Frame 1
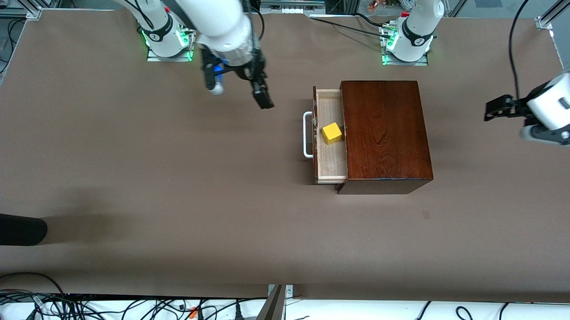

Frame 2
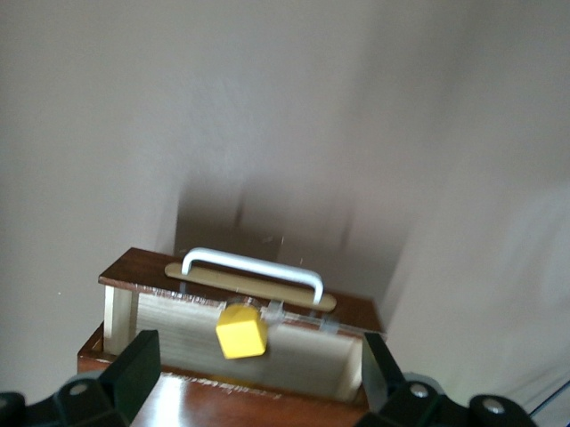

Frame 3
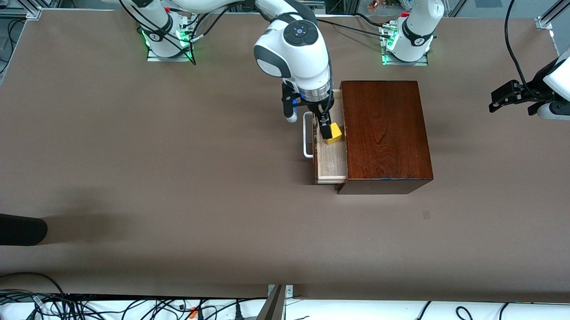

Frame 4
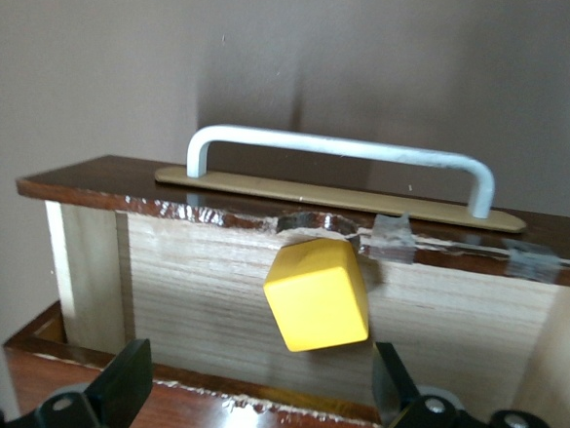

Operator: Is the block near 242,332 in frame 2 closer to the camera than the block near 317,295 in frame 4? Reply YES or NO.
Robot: NO.
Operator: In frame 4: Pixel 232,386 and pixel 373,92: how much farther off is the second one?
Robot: 11.9 cm.
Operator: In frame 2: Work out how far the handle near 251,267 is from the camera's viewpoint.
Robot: 40.6 cm.
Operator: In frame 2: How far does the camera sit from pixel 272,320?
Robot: 38.2 cm.
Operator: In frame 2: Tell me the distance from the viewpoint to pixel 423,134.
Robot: 48.9 cm.
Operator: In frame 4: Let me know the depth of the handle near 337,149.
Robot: 20.4 cm.
